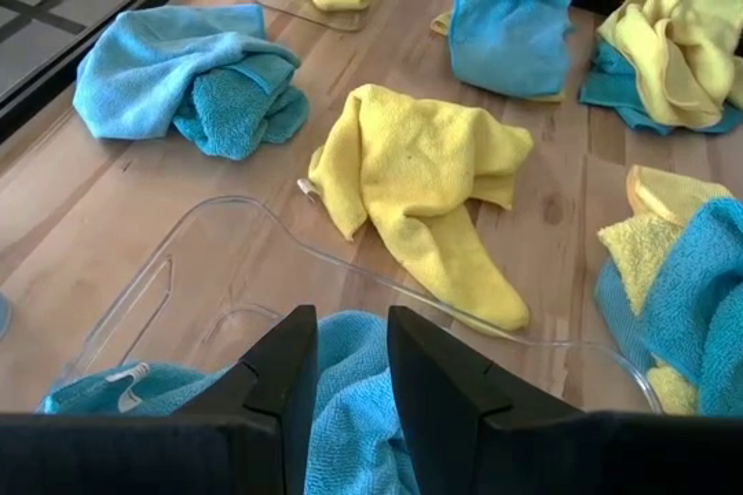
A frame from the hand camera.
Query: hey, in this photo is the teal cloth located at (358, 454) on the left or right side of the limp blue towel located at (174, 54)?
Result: right
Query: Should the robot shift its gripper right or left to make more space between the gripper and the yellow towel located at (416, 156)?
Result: left
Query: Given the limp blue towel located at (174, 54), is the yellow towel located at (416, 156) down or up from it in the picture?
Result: down
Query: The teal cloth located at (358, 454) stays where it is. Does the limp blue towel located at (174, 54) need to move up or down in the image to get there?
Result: down
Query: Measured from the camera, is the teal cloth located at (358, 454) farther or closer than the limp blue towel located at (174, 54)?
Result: closer
